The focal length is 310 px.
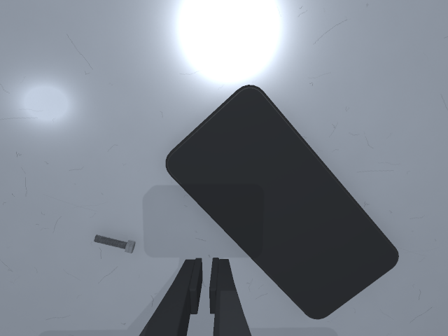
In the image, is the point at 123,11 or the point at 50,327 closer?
the point at 123,11

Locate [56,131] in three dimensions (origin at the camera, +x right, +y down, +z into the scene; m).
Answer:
(-0.105, -0.023, 0.191)

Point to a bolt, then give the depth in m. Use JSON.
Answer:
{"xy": [116, 243], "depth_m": 0.202}

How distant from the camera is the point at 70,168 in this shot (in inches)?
7.73

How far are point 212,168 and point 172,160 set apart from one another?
0.025 meters

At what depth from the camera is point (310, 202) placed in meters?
0.195

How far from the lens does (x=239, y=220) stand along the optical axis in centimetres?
19.7

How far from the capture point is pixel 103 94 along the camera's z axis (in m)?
0.186

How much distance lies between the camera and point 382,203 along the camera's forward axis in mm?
204

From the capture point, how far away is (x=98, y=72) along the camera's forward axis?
0.183 metres

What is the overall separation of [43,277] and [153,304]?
0.079 meters

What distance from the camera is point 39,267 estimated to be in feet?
0.696

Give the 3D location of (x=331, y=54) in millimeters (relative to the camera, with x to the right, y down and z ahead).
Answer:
(64, -67, 183)

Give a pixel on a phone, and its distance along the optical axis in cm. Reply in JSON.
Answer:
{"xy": [281, 203], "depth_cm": 19.5}

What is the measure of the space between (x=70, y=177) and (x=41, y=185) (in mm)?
21

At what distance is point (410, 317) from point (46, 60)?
30.0 cm

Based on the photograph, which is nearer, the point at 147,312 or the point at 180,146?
the point at 180,146

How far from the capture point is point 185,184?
191 mm
